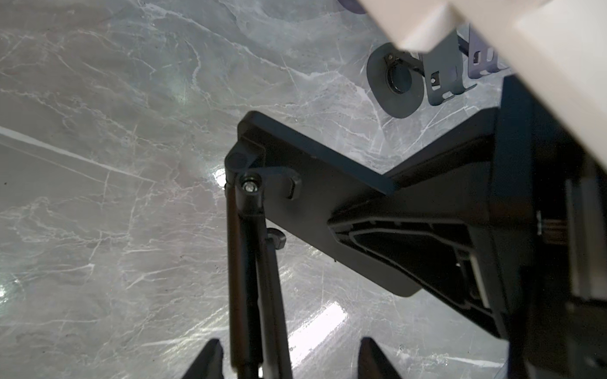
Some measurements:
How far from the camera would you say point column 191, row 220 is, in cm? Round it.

In camera coordinates, point column 191, row 220 has a depth of 23 centimeters.

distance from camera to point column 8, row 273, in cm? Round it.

Measured from the camera, point column 8, row 273 is 18 centimeters away.

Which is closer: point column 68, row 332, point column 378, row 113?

Of point column 68, row 332 and point column 378, row 113, the lower depth value goes to point column 68, row 332.

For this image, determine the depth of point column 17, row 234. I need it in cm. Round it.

Relative to the camera, point column 17, row 234 sits at a depth of 19 centimeters.

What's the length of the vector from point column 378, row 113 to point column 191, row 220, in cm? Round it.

The segment joining point column 378, row 113 and point column 191, row 220 has a length of 23 centimeters.

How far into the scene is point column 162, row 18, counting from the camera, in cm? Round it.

The camera is separated from point column 162, row 18 by 24 centimeters.

